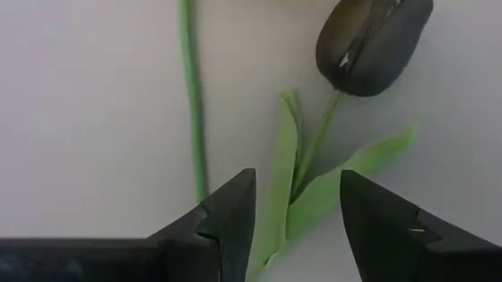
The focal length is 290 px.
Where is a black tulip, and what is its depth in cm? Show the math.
Position in the image: (374, 32)
Endpoints: (330, 14), (412, 52)
Apparent size = √((412 − 330)² + (52 − 14)²) = 90 px
Actual size ≈ 3.4 cm
Depth = focal length × actual size / apparent size = 290 × 3.4 / 90 = 11.0 cm
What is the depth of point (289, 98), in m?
0.139
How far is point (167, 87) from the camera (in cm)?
14.9
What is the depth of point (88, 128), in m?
0.164
